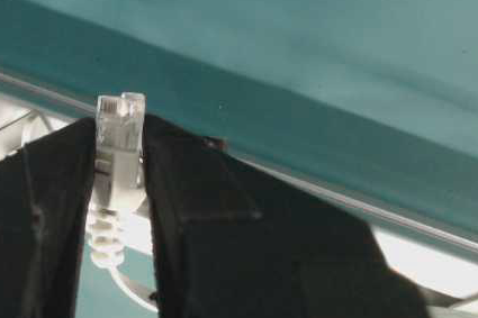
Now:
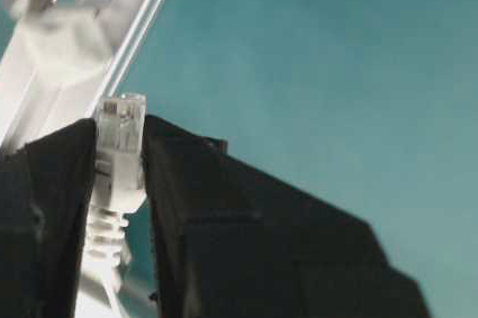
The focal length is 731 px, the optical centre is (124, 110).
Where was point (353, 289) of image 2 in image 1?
on the gripper
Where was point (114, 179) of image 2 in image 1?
moved
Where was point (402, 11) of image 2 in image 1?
out of view
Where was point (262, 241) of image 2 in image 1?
on the gripper
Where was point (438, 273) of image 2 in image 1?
out of view
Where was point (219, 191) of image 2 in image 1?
on the gripper
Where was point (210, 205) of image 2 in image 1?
on the gripper
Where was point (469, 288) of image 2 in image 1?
out of view
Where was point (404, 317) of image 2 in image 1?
on the gripper
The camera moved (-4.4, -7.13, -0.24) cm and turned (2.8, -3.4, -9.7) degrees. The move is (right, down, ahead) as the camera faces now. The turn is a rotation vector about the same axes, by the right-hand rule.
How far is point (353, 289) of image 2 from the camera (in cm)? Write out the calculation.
In image 1: it moves with the camera, so can't triangulate
Depth ≈ 7.5 cm
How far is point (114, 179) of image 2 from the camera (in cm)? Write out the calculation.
In image 1: it moved, so can't triangulate
Depth ≈ 15.9 cm
